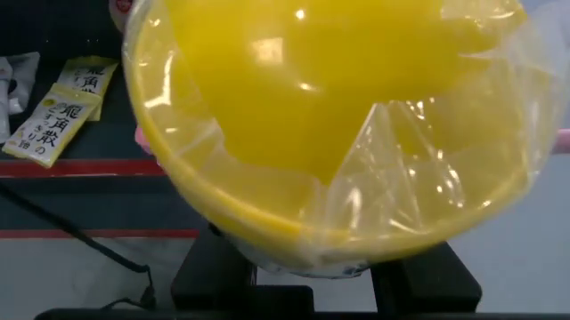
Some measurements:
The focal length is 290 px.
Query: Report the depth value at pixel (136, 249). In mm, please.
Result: 1021
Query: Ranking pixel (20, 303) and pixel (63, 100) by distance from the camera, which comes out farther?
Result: pixel (20, 303)
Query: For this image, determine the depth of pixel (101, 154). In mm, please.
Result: 639
